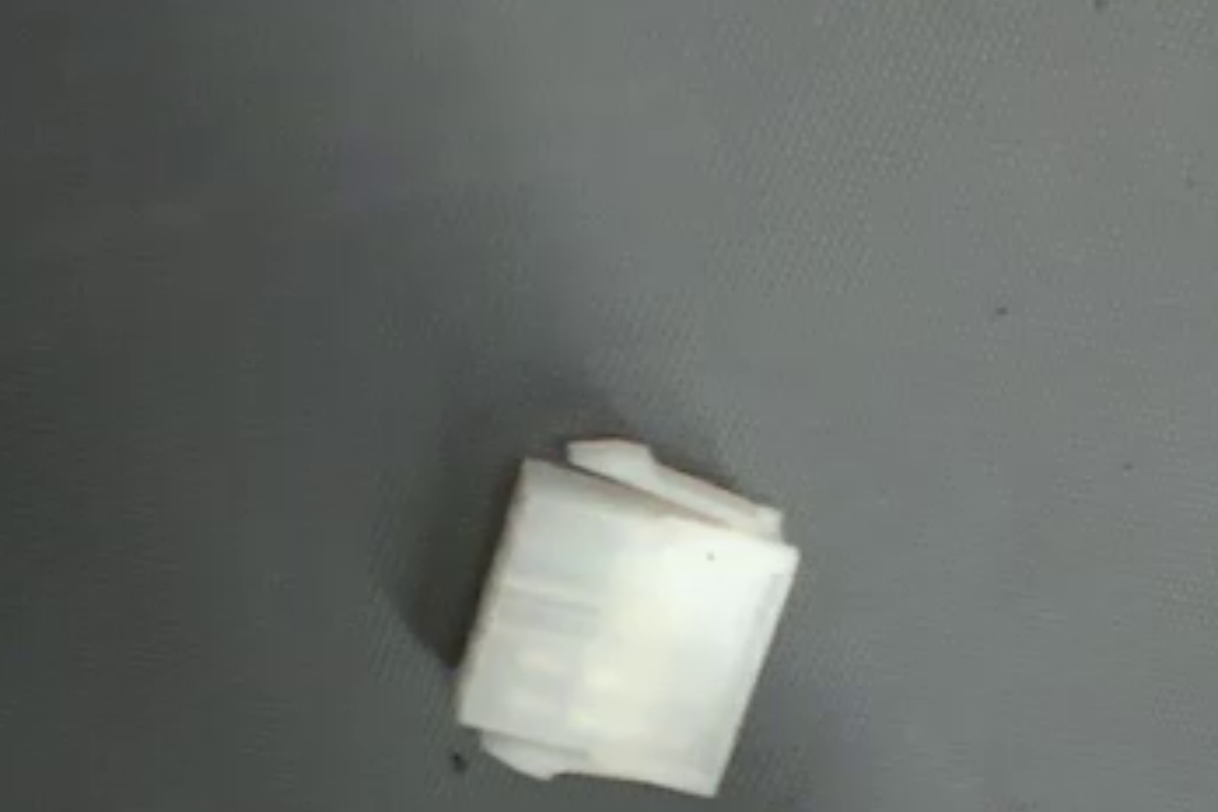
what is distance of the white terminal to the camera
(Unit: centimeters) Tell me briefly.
From the lens, the white terminal is about 17.5 cm away.
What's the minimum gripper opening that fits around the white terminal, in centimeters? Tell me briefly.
To fit around the white terminal, the fingers should spread 2.4 cm.
